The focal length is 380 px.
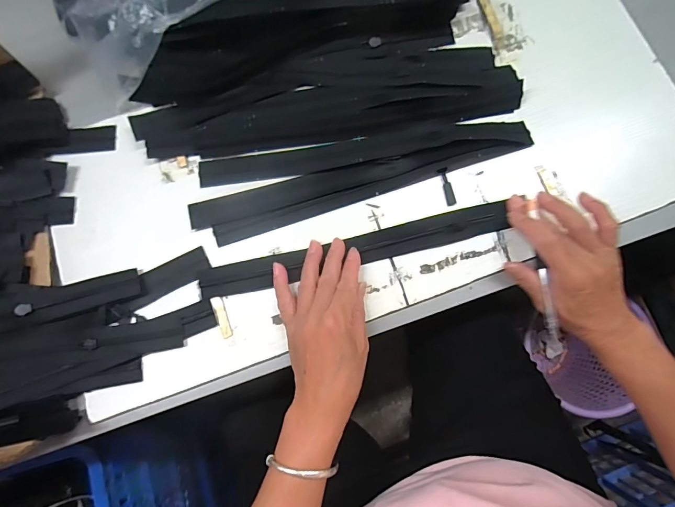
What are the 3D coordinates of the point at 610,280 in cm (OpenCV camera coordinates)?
(25.9, 2.6, 36.3)

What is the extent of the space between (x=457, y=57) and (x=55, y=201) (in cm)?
47.2

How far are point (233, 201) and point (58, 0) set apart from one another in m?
0.286

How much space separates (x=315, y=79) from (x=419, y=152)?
0.143 meters

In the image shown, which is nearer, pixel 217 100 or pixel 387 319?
pixel 387 319

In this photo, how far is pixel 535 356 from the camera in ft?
3.452

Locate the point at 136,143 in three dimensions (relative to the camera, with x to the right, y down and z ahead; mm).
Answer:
(-221, -121, 422)

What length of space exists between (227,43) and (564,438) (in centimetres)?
61.0

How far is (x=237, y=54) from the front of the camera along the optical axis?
419 mm

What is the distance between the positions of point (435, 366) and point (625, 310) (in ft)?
0.789

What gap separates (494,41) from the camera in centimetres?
43.6

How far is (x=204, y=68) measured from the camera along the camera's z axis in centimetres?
42.3

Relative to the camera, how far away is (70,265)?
40.5 cm

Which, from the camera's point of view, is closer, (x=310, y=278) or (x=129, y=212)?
(x=310, y=278)

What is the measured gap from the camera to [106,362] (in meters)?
0.381

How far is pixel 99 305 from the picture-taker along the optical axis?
1.259 ft

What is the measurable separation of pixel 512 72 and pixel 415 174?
15.8 centimetres

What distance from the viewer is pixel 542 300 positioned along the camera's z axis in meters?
0.367

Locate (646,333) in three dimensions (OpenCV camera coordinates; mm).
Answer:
(296, 77, 367)

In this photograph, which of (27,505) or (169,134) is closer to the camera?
(169,134)

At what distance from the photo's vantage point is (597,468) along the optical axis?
82.9 cm
